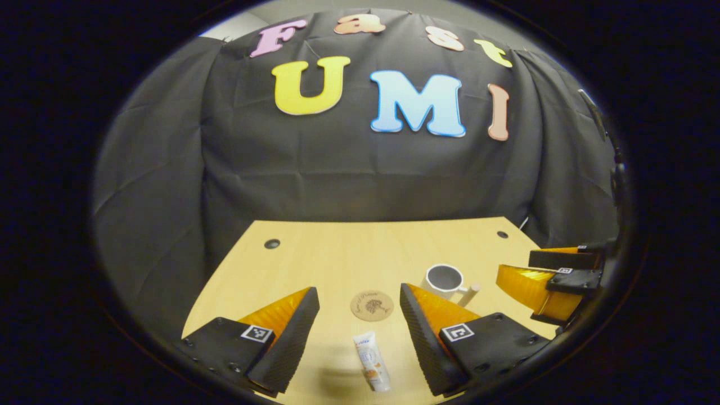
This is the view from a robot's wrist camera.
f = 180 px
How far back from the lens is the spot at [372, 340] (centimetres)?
26.0 cm.
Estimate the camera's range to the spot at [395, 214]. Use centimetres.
75.8 cm.
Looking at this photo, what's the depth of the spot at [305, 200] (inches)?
29.0 in.
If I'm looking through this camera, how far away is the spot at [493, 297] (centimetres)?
31.9 cm.
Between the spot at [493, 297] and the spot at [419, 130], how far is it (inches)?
28.0 in.
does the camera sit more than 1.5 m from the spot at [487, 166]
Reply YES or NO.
NO.
